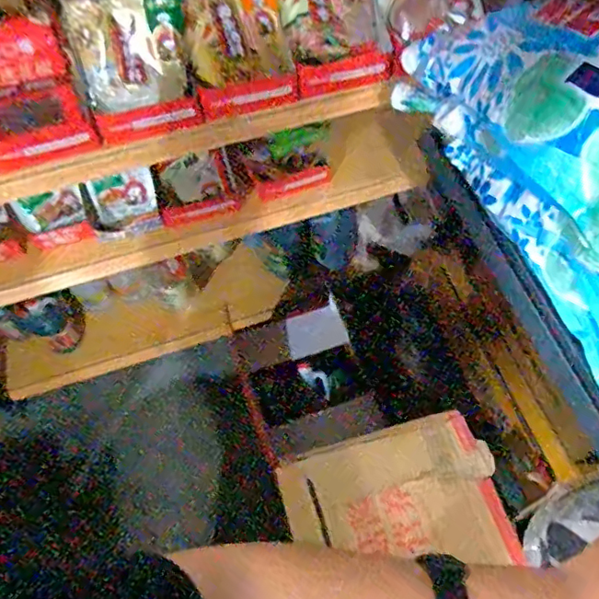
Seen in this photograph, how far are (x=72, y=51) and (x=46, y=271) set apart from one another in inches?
16.97

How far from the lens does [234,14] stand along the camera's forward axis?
859 millimetres

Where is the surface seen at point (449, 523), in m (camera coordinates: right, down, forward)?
(0.176, 0.262, 0.617)

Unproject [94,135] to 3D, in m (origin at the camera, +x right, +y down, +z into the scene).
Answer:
(-0.316, -0.251, 0.848)

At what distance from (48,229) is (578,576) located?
3.342ft

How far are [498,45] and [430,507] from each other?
0.512 metres

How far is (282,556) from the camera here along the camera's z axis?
0.634 meters

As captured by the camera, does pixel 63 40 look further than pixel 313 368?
No

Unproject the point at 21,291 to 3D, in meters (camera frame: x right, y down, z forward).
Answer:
(-0.546, -0.015, 1.075)

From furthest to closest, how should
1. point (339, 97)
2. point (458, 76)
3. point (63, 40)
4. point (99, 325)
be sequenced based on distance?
1. point (99, 325)
2. point (339, 97)
3. point (63, 40)
4. point (458, 76)

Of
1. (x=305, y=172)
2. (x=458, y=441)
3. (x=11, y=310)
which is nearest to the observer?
(x=458, y=441)

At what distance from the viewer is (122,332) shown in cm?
132.8

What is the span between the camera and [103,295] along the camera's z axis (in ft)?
4.145

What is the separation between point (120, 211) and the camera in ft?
3.614

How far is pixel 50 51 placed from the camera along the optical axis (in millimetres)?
824

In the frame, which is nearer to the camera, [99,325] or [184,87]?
[184,87]

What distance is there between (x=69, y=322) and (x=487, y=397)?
935 millimetres

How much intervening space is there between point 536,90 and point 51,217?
34.50 inches

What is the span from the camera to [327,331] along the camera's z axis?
3.711 feet

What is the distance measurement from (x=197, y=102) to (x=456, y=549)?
2.382ft

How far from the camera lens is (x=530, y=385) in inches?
29.95

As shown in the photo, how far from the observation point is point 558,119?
463 millimetres
